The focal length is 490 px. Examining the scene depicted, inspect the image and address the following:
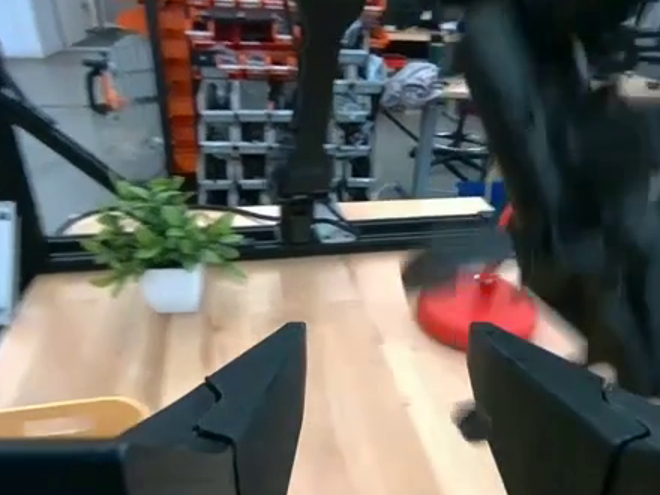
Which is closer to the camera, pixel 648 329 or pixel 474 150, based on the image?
pixel 648 329

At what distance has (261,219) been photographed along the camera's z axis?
2.640ft

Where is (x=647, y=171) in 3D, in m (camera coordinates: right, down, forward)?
(0.124, -0.030, 0.187)

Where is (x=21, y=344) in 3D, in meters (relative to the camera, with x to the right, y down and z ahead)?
(-0.337, 0.106, 0.531)

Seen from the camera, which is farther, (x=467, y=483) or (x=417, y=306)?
(x=417, y=306)

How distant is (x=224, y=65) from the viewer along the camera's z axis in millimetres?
2100

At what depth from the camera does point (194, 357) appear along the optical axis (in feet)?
1.709

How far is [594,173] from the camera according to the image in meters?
0.205

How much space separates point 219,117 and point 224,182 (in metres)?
0.293

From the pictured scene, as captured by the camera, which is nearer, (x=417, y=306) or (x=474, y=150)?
(x=417, y=306)

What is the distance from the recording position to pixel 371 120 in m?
2.241

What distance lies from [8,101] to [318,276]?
0.418 meters

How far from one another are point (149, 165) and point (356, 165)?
46.41 inches

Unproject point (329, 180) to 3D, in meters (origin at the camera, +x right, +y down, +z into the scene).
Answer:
(-0.001, -0.091, 0.670)

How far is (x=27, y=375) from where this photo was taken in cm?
48.9

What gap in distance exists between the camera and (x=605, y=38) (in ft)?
0.651

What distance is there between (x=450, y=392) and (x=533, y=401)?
440 millimetres

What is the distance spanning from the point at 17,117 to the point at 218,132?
1697 mm

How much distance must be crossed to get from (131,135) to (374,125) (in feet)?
4.529

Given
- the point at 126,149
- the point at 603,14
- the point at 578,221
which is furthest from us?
the point at 126,149

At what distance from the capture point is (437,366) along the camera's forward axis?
1.710 ft

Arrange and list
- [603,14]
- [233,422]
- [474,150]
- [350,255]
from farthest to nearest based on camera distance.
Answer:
[474,150] > [350,255] > [603,14] > [233,422]

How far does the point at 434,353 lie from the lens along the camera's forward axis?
0.540 metres
